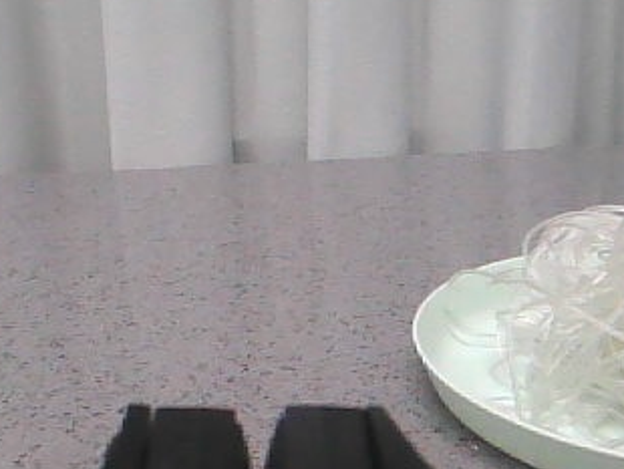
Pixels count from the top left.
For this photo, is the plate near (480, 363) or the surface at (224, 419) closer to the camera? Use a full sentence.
Of the plate near (480, 363) and the surface at (224, 419), nearest the camera position is the surface at (224, 419).
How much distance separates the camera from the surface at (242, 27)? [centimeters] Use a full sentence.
Along the camera's viewing axis, the surface at (242, 27) is 73.5 cm out.
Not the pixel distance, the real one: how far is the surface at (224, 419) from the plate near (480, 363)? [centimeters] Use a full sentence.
Going straight from the surface at (224, 419) to the plate near (480, 363) covers 27.8 cm.
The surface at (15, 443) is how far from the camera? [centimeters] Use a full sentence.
From the look of it, the surface at (15, 443) is 34.2 cm from the camera.
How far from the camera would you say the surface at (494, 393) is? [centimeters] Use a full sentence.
Looking through the camera, the surface at (494, 393) is about 35.2 cm away.
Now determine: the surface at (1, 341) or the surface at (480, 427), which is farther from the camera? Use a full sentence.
Of the surface at (1, 341) and the surface at (480, 427), the one farther from the camera is the surface at (1, 341).
